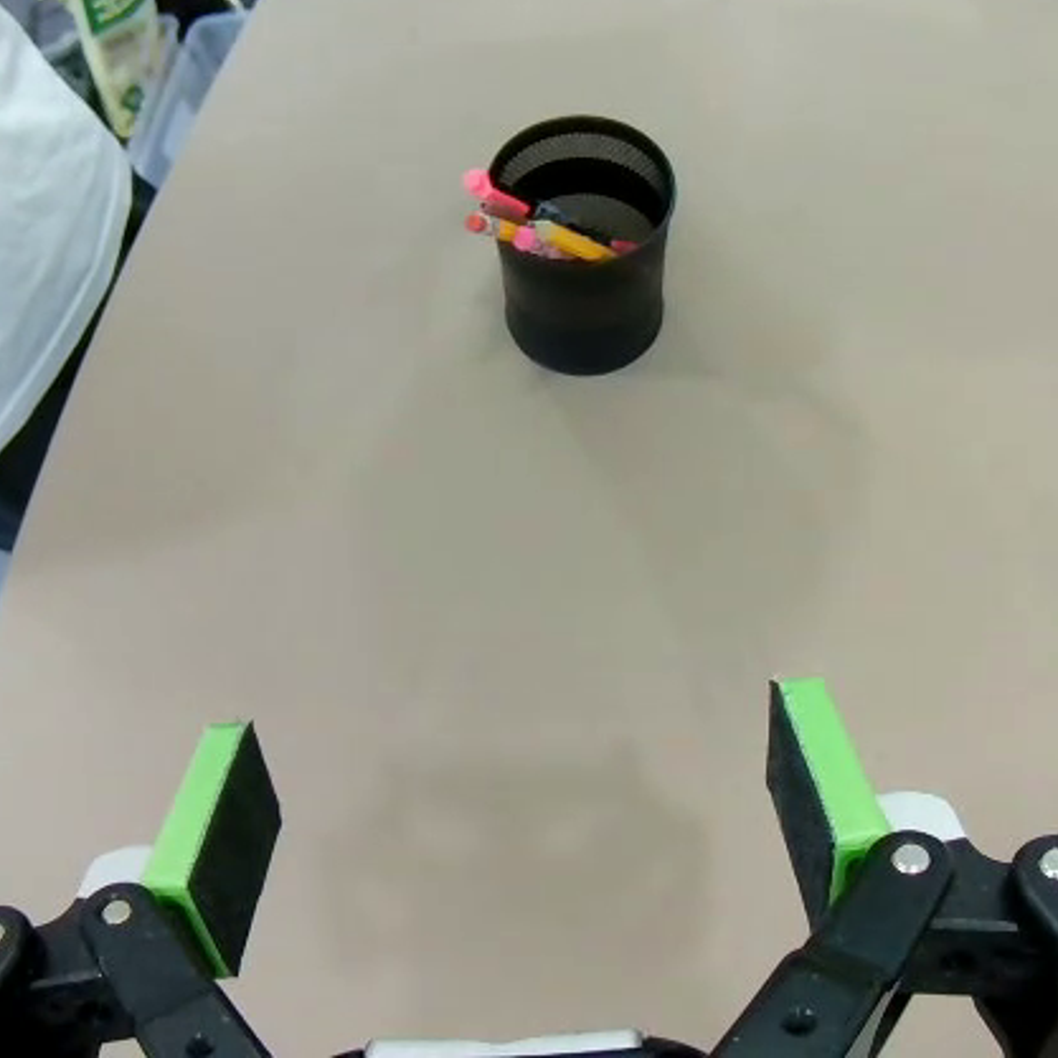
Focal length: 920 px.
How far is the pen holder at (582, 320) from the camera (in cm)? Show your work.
Actual size ≈ 12.5 cm
Opposite edges: (582, 117), (582, 374)
Size in the image = 374 - 117 = 257 px
Depth = focal length · actual size / size in the image = 920 · 12.5 / 257 = 44.7 cm
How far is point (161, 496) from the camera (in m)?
0.461
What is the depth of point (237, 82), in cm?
56.9
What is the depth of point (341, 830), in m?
0.391
